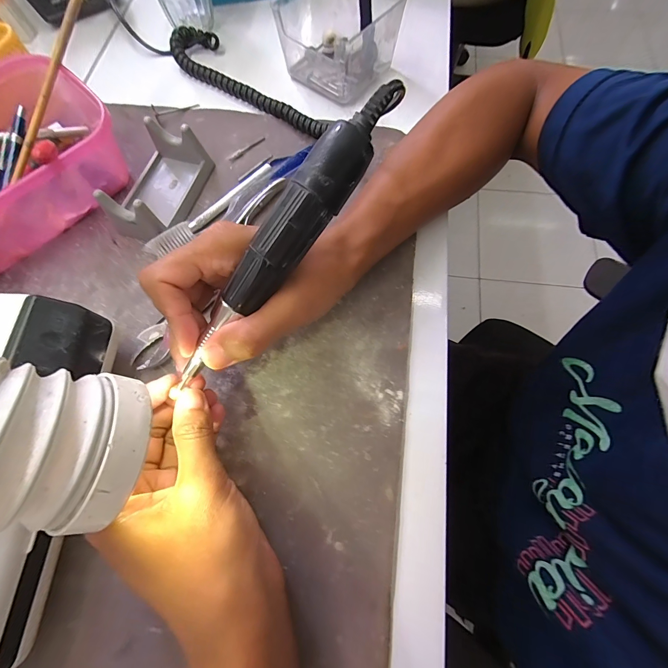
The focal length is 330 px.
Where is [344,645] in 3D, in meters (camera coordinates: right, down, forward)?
(0.006, 0.175, 0.187)

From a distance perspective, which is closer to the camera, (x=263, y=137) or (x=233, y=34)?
(x=263, y=137)

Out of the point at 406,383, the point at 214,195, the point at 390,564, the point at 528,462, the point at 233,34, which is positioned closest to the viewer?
the point at 390,564

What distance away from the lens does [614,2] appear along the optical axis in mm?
1730

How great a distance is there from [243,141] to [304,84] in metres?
0.098

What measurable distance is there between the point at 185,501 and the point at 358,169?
0.178 metres

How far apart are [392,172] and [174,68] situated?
0.310 m

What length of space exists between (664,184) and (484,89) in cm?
14.2

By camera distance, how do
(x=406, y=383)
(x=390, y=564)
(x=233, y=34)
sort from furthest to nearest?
1. (x=233, y=34)
2. (x=406, y=383)
3. (x=390, y=564)

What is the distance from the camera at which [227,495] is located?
16.2 cm

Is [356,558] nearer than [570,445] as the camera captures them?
Yes

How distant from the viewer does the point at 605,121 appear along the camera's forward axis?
0.763 ft

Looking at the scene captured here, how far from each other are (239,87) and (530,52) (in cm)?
116.4

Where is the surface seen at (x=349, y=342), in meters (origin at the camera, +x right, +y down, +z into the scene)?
(0.012, 0.007, 0.251)

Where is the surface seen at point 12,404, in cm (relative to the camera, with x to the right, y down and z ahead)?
(-10.4, 2.3, 10.7)

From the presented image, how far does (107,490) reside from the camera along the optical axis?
0.121m

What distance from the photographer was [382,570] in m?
0.199

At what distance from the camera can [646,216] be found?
0.225m

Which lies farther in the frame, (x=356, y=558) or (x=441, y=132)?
(x=441, y=132)

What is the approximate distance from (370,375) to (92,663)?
233 mm

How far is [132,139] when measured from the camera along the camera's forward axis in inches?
13.09

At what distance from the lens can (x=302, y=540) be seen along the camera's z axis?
0.675ft

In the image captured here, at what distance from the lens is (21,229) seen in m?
0.280
